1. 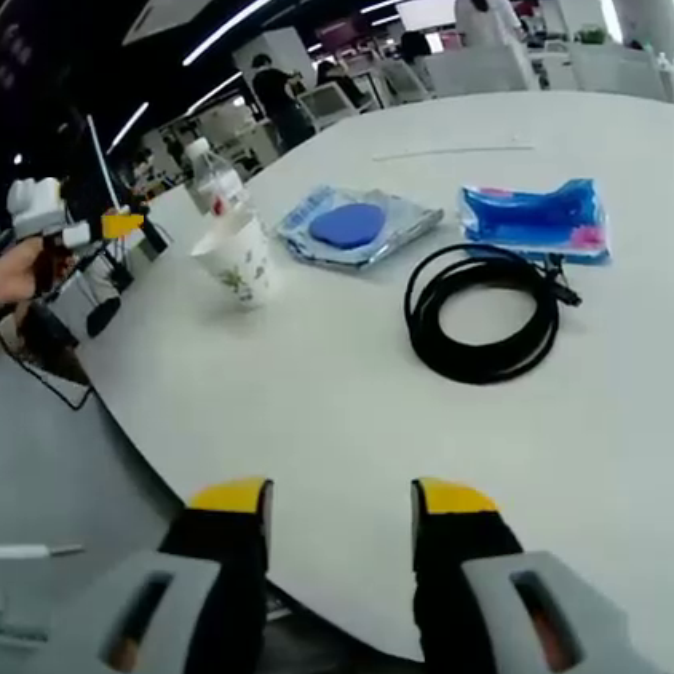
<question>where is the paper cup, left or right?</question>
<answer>left</answer>
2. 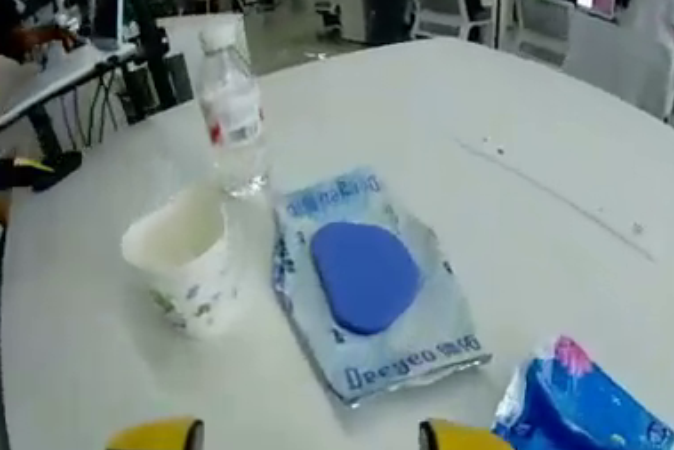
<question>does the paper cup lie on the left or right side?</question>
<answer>left</answer>
